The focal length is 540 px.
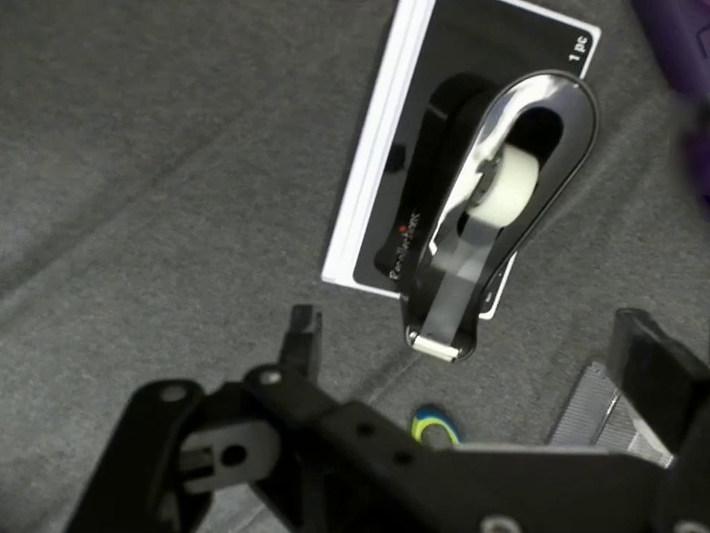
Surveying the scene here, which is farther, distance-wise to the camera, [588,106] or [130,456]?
[588,106]

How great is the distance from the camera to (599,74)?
35.4 centimetres

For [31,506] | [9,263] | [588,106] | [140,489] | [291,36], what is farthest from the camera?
[31,506]

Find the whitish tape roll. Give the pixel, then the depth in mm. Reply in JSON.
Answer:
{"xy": [509, 185], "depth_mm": 287}

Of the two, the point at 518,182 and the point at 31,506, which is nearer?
the point at 518,182

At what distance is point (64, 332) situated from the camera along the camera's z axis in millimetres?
378

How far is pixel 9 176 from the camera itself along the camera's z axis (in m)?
0.34

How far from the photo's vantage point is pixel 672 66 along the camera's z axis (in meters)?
0.34

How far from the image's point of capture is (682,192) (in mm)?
387

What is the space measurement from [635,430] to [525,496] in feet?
1.43

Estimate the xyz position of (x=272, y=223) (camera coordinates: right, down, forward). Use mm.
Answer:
(-56, -29, 368)

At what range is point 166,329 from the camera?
385mm

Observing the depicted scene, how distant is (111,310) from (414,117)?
242 mm

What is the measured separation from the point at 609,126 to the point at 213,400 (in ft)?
1.13

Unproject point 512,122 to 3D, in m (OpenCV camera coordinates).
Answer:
(0.082, -0.075, 0.280)

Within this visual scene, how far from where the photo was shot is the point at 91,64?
1.077 ft

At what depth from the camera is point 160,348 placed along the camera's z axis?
0.39 m

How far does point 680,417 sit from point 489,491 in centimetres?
7.6
